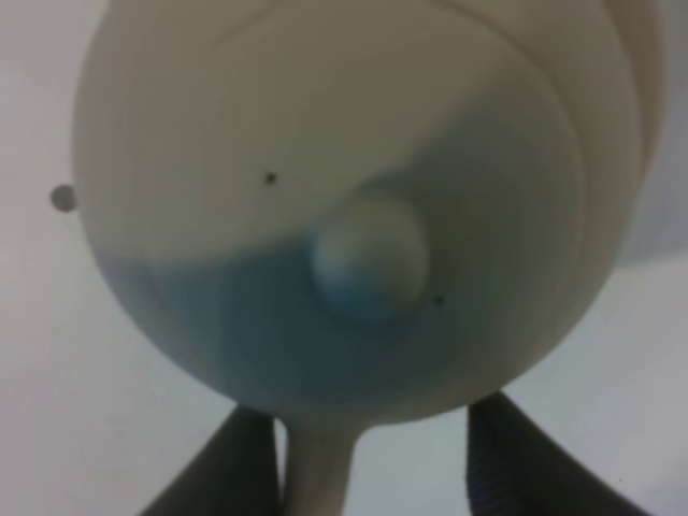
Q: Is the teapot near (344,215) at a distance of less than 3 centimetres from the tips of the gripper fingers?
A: No.
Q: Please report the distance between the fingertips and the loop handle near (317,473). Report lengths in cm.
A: 1.7 centimetres away.
